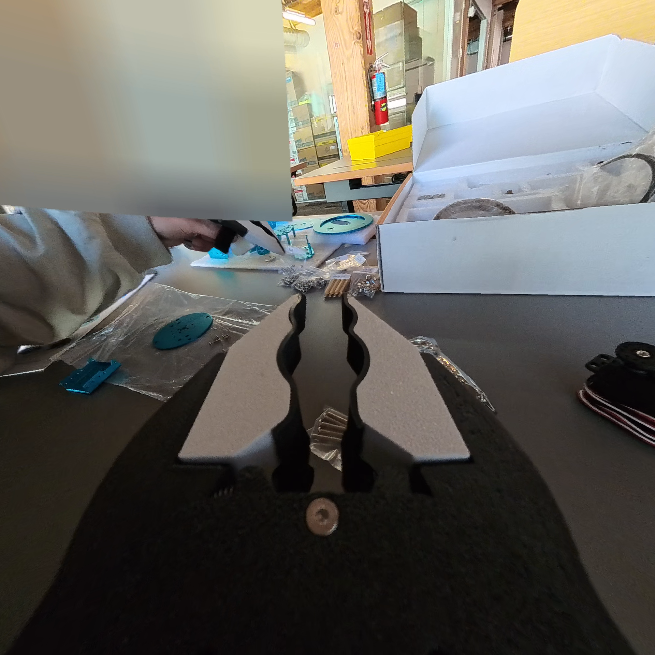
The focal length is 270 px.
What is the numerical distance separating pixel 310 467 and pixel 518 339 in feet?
0.680

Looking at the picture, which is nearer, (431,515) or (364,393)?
(431,515)

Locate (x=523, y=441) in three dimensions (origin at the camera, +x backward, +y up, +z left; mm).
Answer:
(-174, -72, -124)

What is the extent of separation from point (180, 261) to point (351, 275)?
18.31 inches

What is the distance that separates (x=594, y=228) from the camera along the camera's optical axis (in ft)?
0.781

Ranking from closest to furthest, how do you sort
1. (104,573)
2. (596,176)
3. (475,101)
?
(104,573)
(596,176)
(475,101)

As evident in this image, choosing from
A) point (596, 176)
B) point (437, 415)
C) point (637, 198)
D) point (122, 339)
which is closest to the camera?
point (437, 415)

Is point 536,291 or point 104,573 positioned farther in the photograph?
point 536,291

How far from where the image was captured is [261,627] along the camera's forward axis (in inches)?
1.50

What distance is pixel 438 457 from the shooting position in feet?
0.208

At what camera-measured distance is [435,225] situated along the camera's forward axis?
11.11 inches

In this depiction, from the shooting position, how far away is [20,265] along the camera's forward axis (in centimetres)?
32.9

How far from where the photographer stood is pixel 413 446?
0.215ft

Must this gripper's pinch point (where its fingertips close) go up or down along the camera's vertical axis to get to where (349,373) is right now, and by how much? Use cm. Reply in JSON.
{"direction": "down", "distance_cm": 5.7}

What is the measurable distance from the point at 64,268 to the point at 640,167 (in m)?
0.611

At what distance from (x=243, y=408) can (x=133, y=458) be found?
0.026 meters

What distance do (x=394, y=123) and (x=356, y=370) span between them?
4.230 metres

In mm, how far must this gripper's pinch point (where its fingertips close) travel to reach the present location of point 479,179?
463

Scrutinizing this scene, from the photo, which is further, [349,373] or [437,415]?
[349,373]

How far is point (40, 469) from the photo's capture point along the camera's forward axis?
23.2 cm

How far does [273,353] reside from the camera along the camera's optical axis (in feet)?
0.308

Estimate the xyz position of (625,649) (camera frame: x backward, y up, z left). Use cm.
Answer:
(-3.9, -4.6, -4.2)

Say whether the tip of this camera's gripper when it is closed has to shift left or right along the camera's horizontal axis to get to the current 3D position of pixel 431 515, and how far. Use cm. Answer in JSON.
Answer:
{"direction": "right", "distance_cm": 2.0}

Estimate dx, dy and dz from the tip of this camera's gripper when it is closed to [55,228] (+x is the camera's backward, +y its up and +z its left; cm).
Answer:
(-18.4, 10.6, 33.2)

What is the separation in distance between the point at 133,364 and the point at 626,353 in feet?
1.446

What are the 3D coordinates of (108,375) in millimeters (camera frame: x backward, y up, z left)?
(-315, -55, 251)

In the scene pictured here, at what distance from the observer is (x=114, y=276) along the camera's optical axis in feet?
1.247
